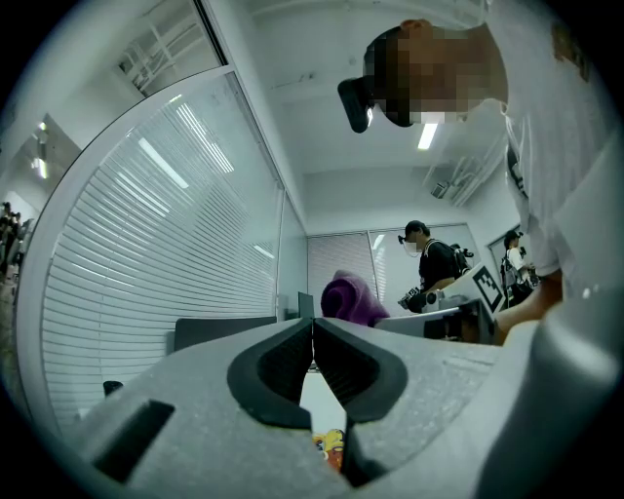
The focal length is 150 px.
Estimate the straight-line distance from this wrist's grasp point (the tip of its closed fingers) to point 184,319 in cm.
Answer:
52.2

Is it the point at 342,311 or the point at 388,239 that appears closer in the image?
the point at 342,311

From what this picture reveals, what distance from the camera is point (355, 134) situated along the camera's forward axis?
7.328 ft

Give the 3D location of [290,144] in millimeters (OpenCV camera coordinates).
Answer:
(-350, -1632, 2041)

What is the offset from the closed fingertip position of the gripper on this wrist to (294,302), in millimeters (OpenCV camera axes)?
(-219, 619, 1617)

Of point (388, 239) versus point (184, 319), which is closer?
point (184, 319)

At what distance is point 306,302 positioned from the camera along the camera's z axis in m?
1.533

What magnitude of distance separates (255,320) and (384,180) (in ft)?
11.443

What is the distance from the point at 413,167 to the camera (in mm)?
2815

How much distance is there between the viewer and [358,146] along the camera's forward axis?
247.0 centimetres

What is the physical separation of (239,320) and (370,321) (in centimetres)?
70.5

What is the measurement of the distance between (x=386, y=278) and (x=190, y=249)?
2627mm

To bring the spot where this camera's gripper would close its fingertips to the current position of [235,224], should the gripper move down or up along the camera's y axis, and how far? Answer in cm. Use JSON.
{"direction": "up", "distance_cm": 18.9}

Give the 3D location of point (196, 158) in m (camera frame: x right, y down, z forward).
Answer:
(-0.517, -0.401, 0.498)

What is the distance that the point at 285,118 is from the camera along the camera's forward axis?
71.49 inches

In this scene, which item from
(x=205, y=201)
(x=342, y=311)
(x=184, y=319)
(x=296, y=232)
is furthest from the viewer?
(x=296, y=232)

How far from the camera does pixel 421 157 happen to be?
249.4 cm

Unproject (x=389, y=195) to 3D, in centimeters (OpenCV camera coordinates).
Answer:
(163.9, -111.3, 282.5)

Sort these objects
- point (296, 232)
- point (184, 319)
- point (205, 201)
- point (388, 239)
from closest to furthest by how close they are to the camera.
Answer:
point (184, 319) < point (205, 201) < point (296, 232) < point (388, 239)

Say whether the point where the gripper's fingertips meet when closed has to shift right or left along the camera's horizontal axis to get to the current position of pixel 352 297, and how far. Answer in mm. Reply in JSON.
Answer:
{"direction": "right", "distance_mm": 27}

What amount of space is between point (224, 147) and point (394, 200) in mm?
3087

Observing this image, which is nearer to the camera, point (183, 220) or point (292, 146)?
point (183, 220)

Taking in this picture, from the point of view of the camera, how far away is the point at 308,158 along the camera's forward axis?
9.054ft

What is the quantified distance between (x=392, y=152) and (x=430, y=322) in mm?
3505

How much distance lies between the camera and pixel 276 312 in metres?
1.161

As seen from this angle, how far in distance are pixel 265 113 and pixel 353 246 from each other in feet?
7.694

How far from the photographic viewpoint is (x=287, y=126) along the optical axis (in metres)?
1.899
